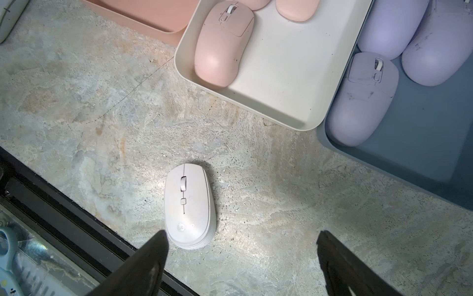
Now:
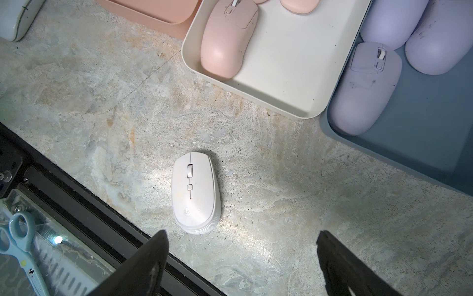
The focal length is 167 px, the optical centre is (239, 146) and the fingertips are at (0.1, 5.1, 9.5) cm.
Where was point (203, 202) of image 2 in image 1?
[197, 217]
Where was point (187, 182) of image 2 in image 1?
[180, 196]
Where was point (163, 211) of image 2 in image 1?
[155, 225]
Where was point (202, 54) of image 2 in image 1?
[196, 62]
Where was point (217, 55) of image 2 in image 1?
[212, 63]
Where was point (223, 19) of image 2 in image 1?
[218, 27]
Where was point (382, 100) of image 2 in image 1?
[380, 112]
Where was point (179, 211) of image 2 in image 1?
[172, 225]
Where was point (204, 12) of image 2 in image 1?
[199, 19]
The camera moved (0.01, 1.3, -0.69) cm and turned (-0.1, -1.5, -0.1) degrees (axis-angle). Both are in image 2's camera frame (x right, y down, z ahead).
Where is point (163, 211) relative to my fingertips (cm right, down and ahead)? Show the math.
Match in image 1: (155, 225)
Lens distortion: small, but non-square pixels can throw off triangulation
Depth ≈ 23.6 cm
Right of the camera ≈ -10.8 cm
Down from the camera ≈ 8.6 cm
Offset = (right, down, depth) - fingertips = (-10.8, 8.6, 23.6) - (0.1, 5.1, 9.5) = (-10.9, 3.5, 14.1) cm
Between the fingers? no
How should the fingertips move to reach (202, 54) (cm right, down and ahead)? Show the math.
Match in image 1: (196, 62)
Lens distortion: small
With the camera's turn undone = (196, 62) rotated by (0.1, 1.5, 0.1) degrees = (201, 62)
Parallax in y = 62 - 54 = 8 px, too small to triangulate
Depth ≈ 22.4 cm
Right of the camera ≈ -5.0 cm
Down from the camera ≈ -11.6 cm
Offset = (right, down, depth) - fingertips = (-5.0, -11.6, 22.4) - (0.1, 5.1, 9.5) = (-5.1, -16.7, 12.9) cm
Between the fingers? no
